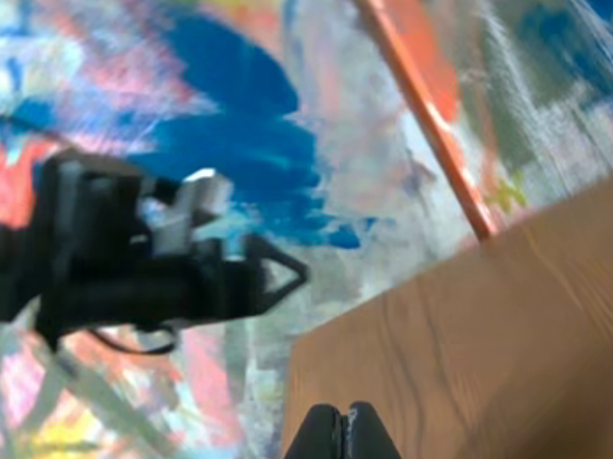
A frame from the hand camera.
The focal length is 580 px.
The point at 143,426 has a depth from the camera of 121.3 centimetres.
The camera sees the point at 428,343 at a depth of 82.6 centimetres.
Seen from the camera, the point at 133,69 lies at a depth of 95.5 centimetres.
The segment joining the point at 428,343 and the point at 133,69 has a length of 64.2 centimetres.
